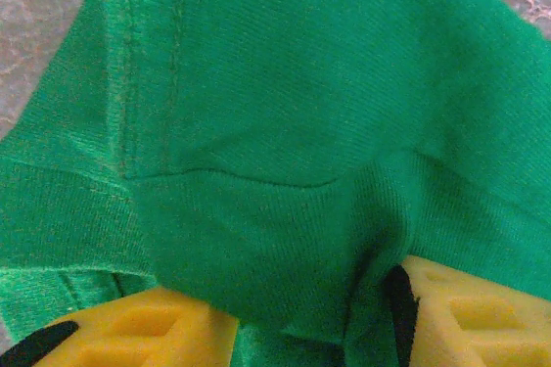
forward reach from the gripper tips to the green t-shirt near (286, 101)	7 millimeters
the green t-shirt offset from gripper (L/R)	left: 6 millimeters
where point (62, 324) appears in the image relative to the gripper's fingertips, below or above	below
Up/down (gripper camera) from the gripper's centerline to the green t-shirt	up
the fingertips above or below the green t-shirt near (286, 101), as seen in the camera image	below
